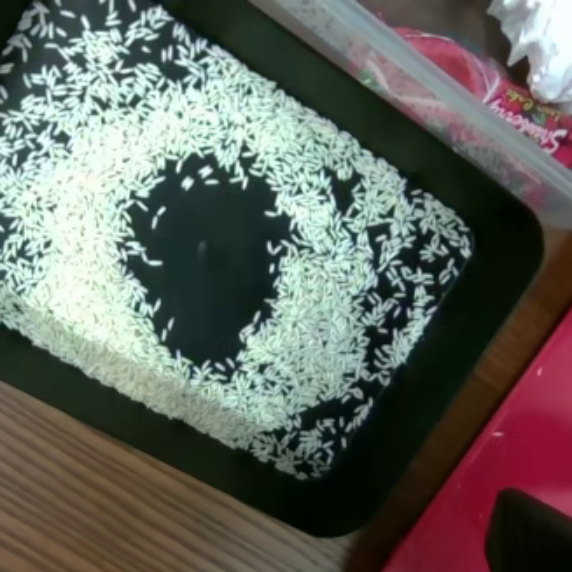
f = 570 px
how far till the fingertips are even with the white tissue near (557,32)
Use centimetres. about 21 cm
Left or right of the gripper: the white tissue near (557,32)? right
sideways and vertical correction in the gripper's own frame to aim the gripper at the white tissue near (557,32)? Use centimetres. right 15 cm, then up 8 cm
